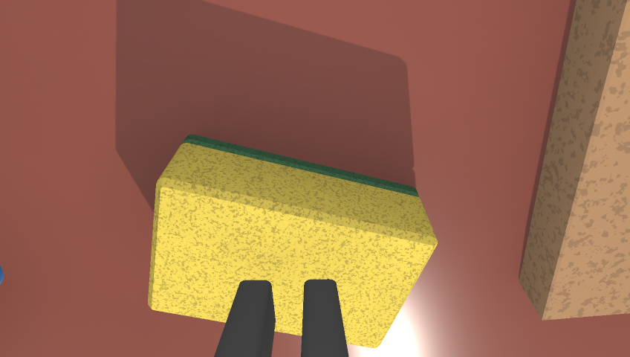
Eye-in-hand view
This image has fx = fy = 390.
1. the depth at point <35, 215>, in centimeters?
Close to 16.1 centimeters.
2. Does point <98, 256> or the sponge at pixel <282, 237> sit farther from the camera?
Farther: point <98, 256>
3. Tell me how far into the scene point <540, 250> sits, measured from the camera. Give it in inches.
6.1 inches or so.
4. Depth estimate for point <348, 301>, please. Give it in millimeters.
Estimated at 139 millimeters.
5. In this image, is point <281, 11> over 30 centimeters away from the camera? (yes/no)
No.
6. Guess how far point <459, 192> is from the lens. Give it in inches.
Estimated at 6.1 inches.
